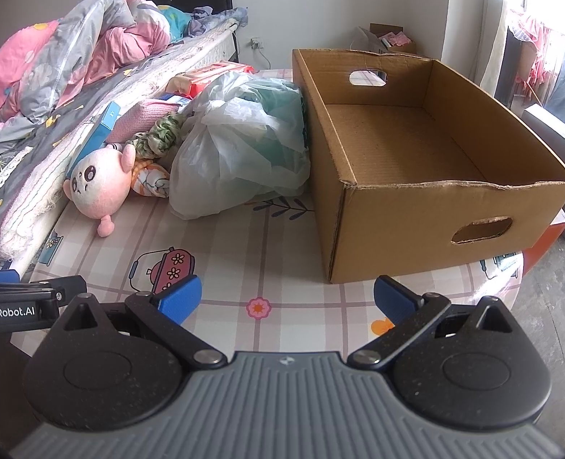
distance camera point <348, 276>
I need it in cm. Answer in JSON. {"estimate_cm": 22.6}
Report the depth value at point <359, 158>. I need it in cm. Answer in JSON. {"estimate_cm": 36.2}
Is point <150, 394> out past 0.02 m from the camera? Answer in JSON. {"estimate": true}
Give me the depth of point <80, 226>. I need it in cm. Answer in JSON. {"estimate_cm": 29.6}
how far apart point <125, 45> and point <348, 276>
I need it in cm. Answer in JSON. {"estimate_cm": 119.9}
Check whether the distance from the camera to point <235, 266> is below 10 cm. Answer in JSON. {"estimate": false}
